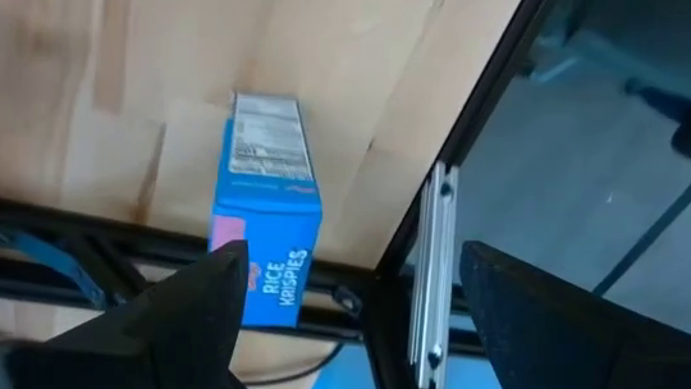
How far is point (625, 233) from me, looking through this camera, in centimeters? Answer: 159.8
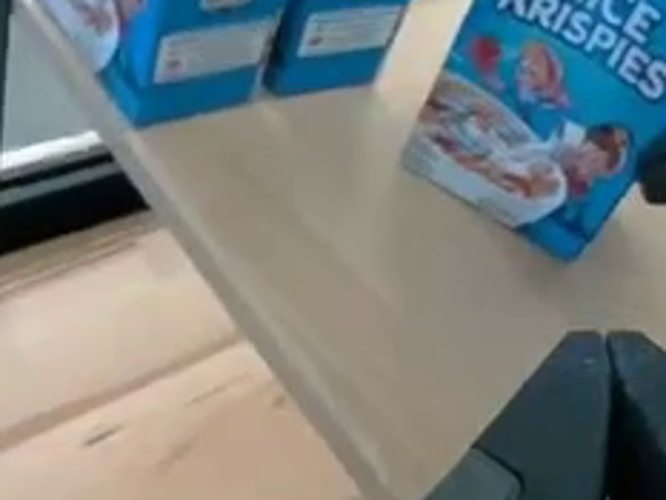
How far is point (104, 224) from me, looking through this camera, in centimeters? Answer: 46.3
